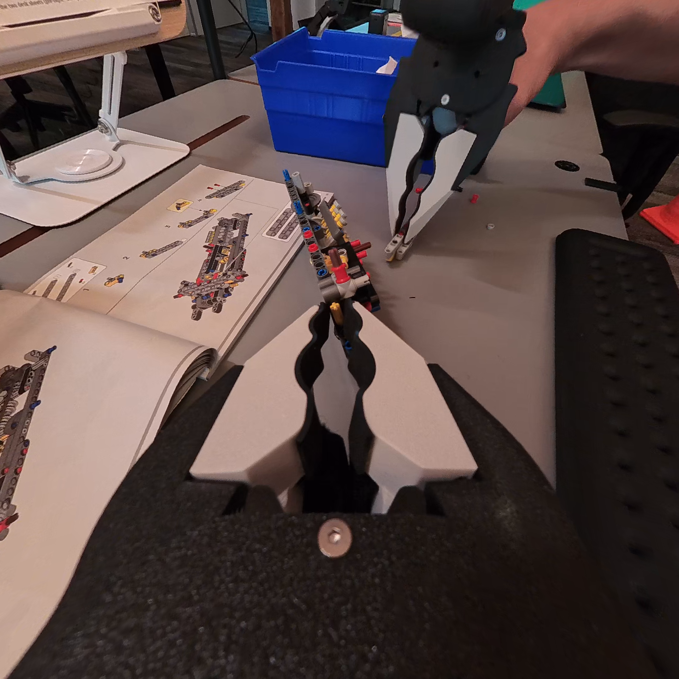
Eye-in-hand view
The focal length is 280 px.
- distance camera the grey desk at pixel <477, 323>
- 25.1 cm
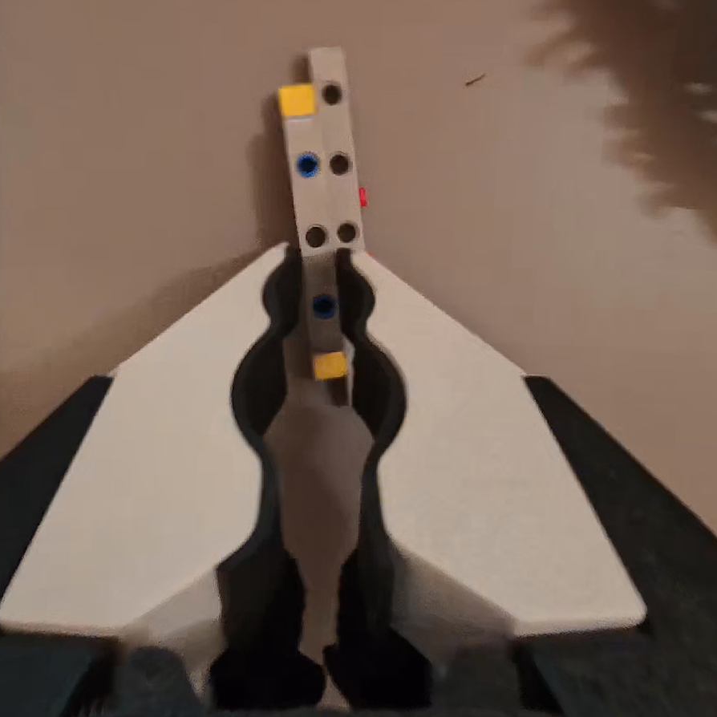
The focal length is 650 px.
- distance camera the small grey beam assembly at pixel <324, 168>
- 14.7 cm
